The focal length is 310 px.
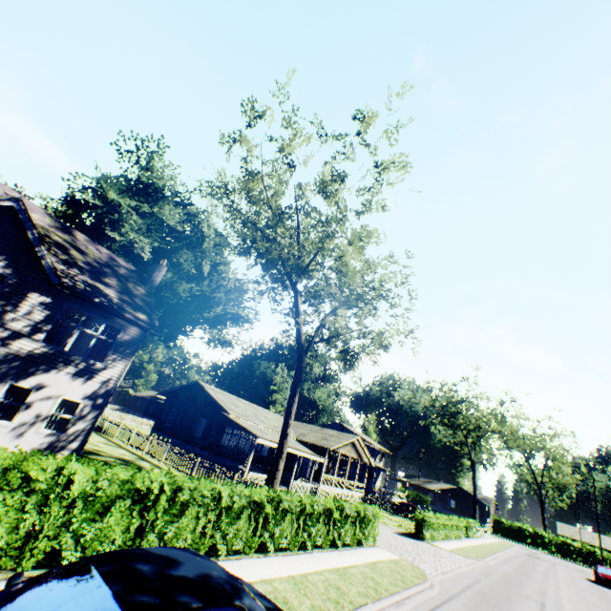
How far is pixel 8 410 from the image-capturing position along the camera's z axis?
12766 millimetres

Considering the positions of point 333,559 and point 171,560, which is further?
point 333,559

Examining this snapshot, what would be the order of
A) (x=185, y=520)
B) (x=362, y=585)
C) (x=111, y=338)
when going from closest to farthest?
(x=185, y=520), (x=362, y=585), (x=111, y=338)

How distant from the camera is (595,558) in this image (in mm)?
50094

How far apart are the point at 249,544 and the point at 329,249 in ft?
48.4

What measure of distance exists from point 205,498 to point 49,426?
34.7ft

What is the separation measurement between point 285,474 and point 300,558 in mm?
23430

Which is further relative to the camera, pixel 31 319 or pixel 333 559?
pixel 31 319

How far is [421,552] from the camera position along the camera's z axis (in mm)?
18547

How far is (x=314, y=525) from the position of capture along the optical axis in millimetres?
12297

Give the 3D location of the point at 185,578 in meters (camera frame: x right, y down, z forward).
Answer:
(-1.40, 3.19, 3.58)

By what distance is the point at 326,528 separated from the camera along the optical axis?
1288cm

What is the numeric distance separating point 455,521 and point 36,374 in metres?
35.7

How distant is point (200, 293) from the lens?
53.8m

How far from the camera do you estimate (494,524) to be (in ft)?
194

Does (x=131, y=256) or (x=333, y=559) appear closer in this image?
(x=333, y=559)

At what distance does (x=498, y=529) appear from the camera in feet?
191

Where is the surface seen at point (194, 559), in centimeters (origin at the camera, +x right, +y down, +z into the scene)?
(-148, 340, 408)

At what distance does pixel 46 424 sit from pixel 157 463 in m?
8.90

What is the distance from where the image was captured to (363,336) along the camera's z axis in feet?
73.2

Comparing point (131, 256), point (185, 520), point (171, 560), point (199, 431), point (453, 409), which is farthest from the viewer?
point (453, 409)

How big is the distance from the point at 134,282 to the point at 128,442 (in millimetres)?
13066

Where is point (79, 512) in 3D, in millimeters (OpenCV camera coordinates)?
(-4507, 4125, 6098)
